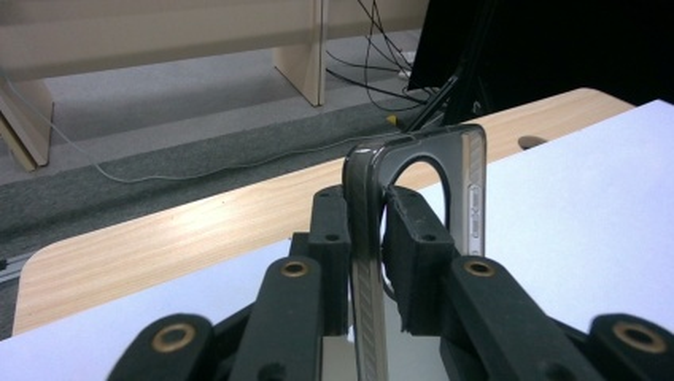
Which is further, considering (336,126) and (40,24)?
(336,126)

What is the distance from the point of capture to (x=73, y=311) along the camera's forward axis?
0.818ft

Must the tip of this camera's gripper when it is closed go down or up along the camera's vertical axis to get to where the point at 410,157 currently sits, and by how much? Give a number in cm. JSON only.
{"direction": "up", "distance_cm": 1.9}

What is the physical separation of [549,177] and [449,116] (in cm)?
122.6

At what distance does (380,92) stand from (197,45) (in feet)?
3.198

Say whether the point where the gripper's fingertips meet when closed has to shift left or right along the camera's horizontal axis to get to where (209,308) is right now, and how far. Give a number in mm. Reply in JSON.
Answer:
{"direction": "left", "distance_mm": 96}

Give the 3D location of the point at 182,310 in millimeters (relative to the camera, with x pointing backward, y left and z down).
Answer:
(-233, 105, 81)

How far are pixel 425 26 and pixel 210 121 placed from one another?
3.394ft

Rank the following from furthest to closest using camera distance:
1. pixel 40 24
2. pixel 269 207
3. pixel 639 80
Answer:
pixel 40 24 → pixel 639 80 → pixel 269 207

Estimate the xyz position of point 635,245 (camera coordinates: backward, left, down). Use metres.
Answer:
(-0.299, -0.261, 0.048)

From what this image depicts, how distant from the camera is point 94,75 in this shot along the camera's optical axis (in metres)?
1.895

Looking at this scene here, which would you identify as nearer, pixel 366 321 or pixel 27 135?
pixel 366 321

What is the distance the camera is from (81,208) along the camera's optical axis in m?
1.191

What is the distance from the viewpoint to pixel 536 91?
4.050ft

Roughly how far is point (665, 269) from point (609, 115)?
32.7cm

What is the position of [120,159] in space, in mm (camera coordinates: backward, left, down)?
(-1393, 879, -128)

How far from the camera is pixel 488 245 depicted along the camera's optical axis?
28.8 cm

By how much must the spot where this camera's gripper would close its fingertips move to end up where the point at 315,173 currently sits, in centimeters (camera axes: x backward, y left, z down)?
(-26.7, 3.3, -2.6)

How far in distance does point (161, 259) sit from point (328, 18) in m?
1.461

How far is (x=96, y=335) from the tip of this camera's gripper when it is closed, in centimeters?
21.2

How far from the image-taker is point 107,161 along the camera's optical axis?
1.378 metres

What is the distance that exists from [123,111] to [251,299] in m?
1.766

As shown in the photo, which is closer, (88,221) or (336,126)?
(88,221)

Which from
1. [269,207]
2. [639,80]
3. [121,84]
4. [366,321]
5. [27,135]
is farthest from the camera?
[121,84]

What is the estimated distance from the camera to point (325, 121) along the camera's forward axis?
1681 mm

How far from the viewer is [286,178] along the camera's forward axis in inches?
14.65

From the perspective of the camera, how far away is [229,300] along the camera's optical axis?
238 mm
